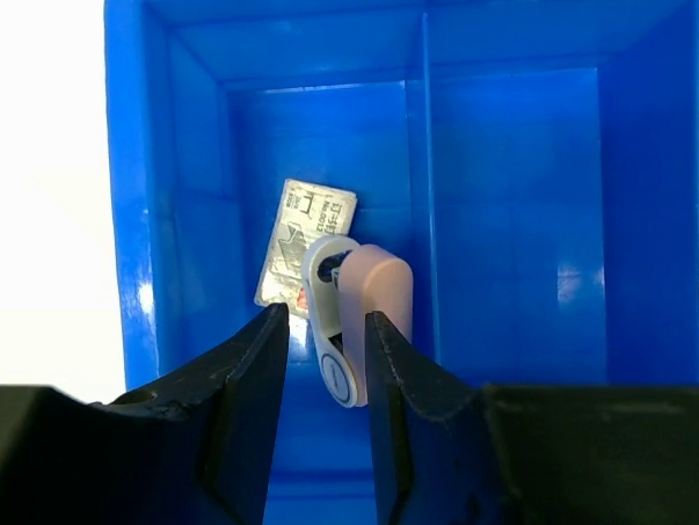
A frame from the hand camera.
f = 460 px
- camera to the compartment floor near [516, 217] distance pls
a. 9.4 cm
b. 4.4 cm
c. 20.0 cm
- c
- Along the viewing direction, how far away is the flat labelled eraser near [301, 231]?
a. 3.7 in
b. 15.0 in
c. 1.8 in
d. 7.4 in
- d
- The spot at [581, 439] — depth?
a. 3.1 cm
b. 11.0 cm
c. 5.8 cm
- a
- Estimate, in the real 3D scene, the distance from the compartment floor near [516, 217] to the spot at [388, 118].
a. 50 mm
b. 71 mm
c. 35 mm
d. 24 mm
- b
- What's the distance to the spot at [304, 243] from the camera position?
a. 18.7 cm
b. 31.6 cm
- a
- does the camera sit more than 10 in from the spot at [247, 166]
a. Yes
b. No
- b
